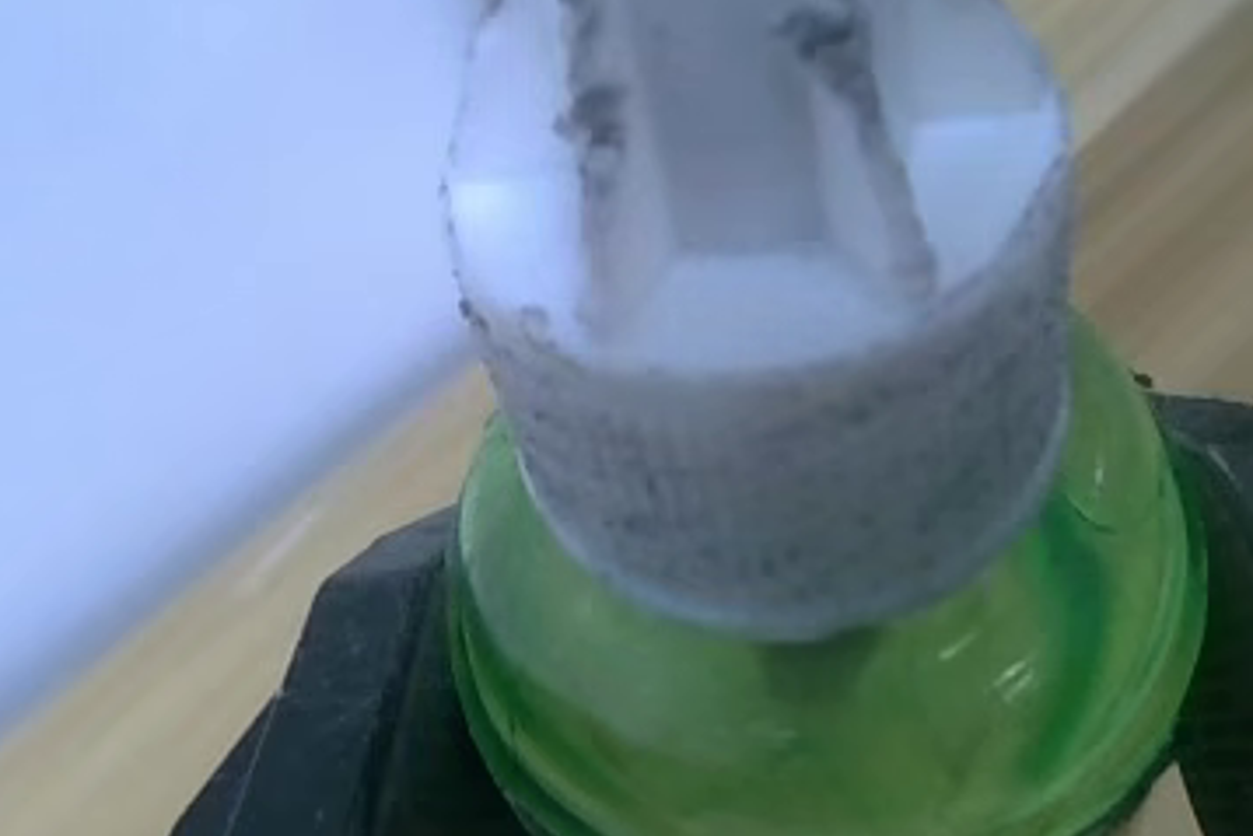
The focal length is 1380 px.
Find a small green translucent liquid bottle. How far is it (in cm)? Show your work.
Position in the image: (848, 827)
Endpoints: (487, 760), (1200, 631)
Span in the image = sqrt((1200 - 487)**2 + (760 - 631)**2) = 725 px
Physical span ~ 3.8 cm
Distance = focal length * physical span / span in the image = 1380 * 3.8 / 725 = 7.2 cm
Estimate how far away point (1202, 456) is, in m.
0.078
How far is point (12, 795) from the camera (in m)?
0.214
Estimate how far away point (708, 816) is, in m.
0.069
